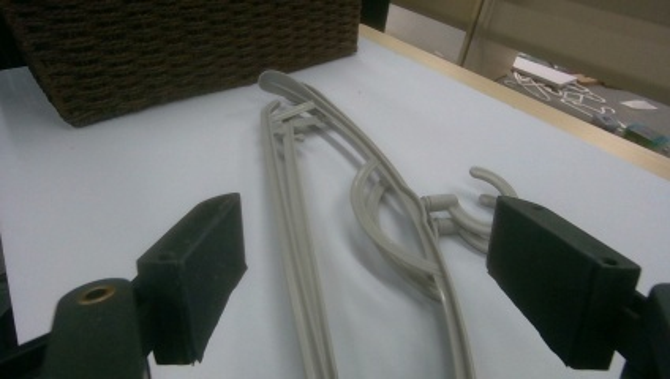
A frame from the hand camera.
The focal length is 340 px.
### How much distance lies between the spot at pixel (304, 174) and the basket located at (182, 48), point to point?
0.191 meters.

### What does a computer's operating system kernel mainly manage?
Hardware resources and running processes

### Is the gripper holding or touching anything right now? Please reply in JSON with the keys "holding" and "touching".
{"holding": null, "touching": null}

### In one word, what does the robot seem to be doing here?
Grasping

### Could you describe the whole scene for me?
A pale grey plastic item that looks like a clothes hanger lies on a white tabletop, with two dark gripper fingers in the foreground. A dark brown woven basket stands at the back left. Beyond the table's wooden edge, at the upper right, there is a lower grey surface with some white hanger-like shapes and other clutter.

